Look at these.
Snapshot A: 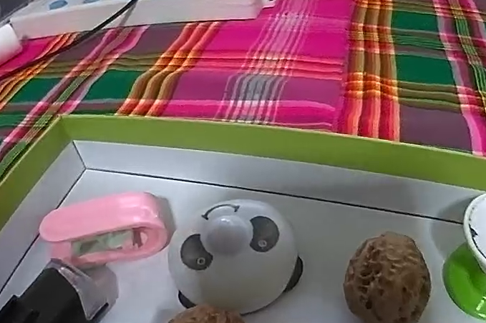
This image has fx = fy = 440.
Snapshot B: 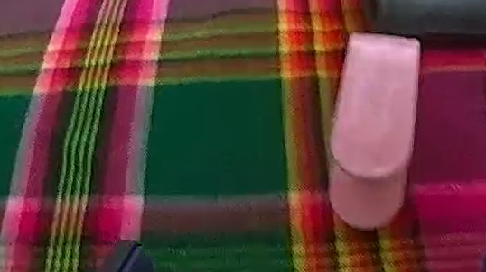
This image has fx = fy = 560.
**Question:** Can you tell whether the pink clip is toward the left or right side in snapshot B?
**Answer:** right

